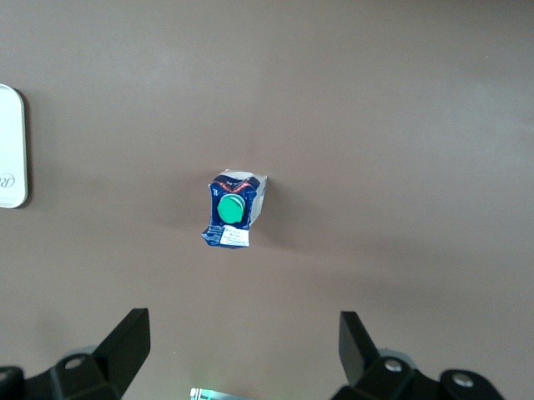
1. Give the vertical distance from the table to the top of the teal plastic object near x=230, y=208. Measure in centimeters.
20.6 centimeters.
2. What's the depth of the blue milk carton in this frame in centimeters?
38.7 centimeters.
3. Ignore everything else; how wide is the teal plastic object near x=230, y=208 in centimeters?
3.3 centimeters.
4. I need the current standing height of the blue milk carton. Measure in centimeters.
20.6 centimeters.
